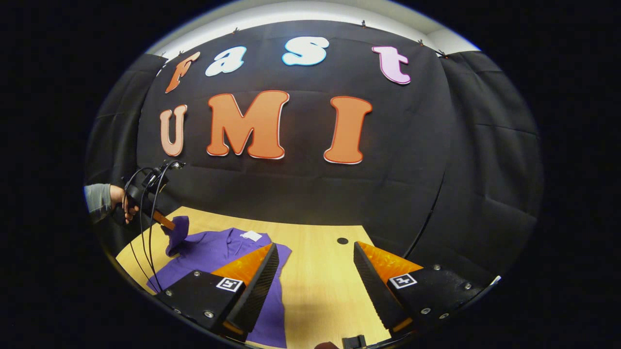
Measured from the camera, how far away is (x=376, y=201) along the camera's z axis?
2.306 ft

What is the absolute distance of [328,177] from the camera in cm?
64.5

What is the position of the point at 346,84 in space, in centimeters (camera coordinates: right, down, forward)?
(13.1, -40.7, 48.0)

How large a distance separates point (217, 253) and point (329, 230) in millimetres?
539

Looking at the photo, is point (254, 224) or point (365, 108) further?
point (254, 224)

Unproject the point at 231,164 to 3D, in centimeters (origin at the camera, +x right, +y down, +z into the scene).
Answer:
(-35.1, -7.2, 61.1)

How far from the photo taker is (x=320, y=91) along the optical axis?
49.5 centimetres

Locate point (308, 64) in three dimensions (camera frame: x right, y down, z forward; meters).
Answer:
(-0.011, -0.507, 0.448)

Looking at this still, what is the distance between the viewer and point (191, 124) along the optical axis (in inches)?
20.63

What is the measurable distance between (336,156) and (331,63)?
1.452ft

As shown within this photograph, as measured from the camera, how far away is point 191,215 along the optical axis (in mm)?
679

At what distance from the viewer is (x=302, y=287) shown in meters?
0.368

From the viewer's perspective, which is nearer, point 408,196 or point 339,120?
point 339,120

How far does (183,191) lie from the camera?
67.5 cm

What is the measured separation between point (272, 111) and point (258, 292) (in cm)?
59.1

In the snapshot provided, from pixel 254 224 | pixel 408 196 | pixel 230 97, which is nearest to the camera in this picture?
pixel 230 97

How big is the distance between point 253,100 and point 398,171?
699 millimetres

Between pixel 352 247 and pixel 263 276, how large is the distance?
612 millimetres

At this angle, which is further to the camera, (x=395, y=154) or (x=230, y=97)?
(x=395, y=154)

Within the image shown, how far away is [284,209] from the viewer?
725 millimetres

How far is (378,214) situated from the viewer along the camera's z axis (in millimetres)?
735

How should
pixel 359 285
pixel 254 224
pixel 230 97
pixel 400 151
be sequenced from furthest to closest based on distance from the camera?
1. pixel 254 224
2. pixel 400 151
3. pixel 230 97
4. pixel 359 285

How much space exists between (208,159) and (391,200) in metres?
0.902
